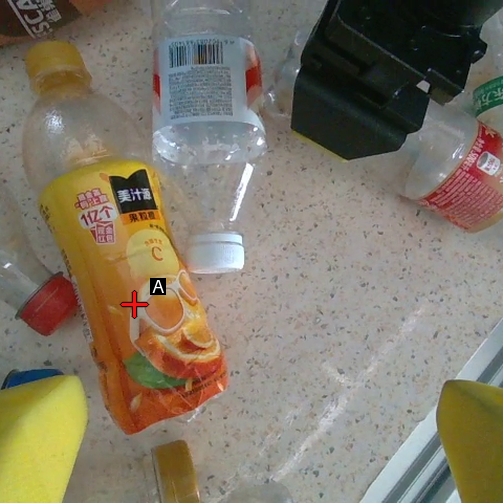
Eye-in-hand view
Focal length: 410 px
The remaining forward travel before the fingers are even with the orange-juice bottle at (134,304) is 3.4 inches.
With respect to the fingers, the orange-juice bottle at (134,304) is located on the left.
